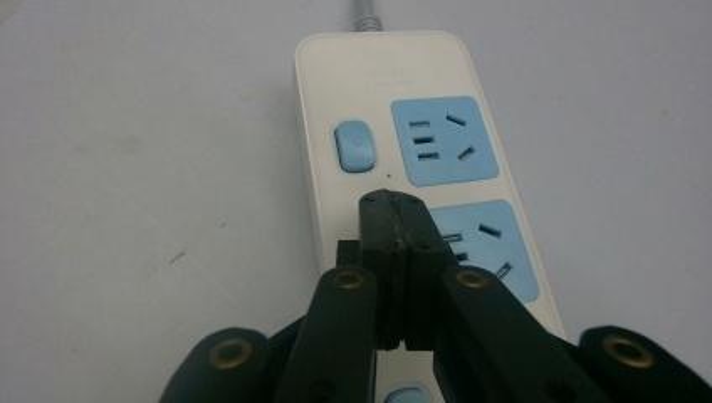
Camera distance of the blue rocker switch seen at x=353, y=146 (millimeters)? 122 millimeters
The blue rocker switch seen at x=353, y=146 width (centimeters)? 1.2 centimeters
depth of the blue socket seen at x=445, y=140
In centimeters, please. 13.0 centimeters
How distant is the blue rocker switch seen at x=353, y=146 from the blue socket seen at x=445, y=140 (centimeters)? 3.4 centimeters
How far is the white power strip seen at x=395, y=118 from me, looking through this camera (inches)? 5.1 inches
